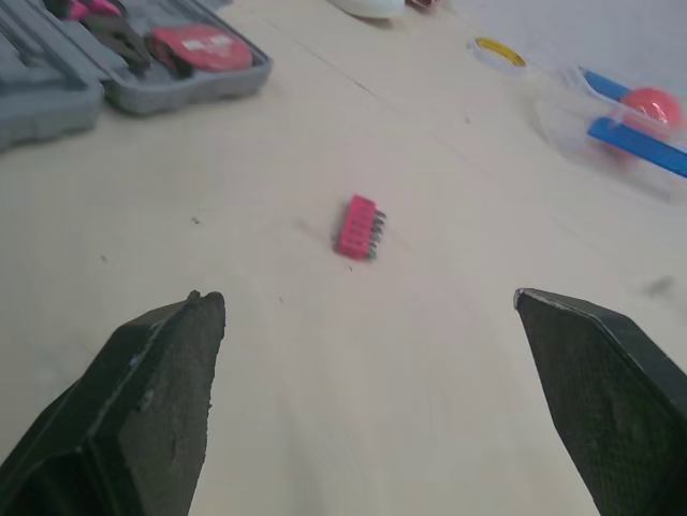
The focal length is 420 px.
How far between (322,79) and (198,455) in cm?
34.3

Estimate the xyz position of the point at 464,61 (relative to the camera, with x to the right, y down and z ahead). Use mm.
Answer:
(148, -245, 523)

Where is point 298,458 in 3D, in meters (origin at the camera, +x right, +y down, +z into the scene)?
(-0.017, 0.073, 0.156)

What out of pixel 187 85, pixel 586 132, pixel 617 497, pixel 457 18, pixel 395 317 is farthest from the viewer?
pixel 457 18

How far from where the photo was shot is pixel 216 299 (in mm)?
98

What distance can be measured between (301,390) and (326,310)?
45 millimetres

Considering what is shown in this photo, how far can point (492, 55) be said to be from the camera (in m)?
0.57

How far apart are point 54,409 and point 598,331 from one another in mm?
82

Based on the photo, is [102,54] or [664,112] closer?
[102,54]

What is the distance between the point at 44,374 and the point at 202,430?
0.333 feet

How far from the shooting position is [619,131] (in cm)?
41.3

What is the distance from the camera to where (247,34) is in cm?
36.8

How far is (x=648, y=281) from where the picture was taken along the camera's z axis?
0.33 metres

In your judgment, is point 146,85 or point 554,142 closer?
point 146,85

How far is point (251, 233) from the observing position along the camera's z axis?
0.728 ft

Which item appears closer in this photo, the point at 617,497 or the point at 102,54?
the point at 617,497

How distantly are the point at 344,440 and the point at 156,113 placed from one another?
216 millimetres

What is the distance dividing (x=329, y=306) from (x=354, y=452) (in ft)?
0.23

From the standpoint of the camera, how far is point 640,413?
2.38 inches

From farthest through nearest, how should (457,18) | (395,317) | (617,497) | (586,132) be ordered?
1. (457,18)
2. (586,132)
3. (395,317)
4. (617,497)

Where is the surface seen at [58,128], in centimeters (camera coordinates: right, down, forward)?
(-14.6, -6.7, 21.3)

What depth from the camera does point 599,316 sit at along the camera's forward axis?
0.235ft

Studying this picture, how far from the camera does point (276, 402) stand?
16.7 cm
